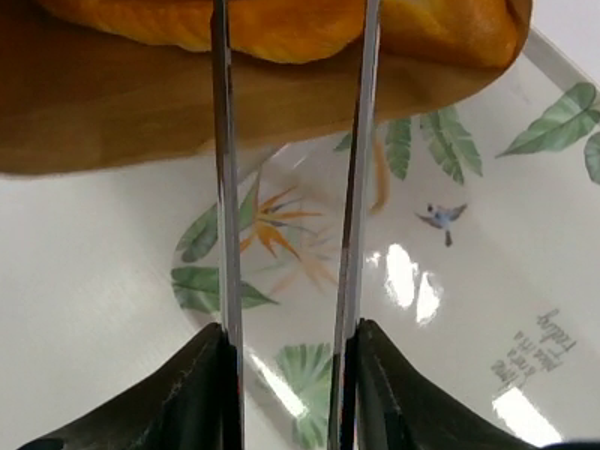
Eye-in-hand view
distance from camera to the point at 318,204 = 42.2 cm
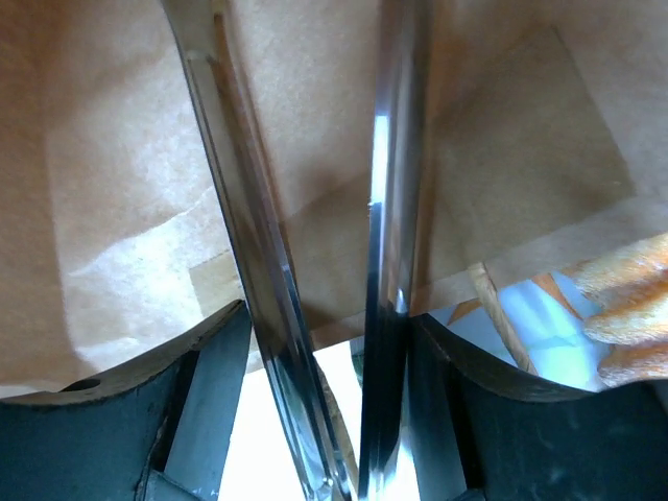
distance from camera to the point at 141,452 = 6.9 cm
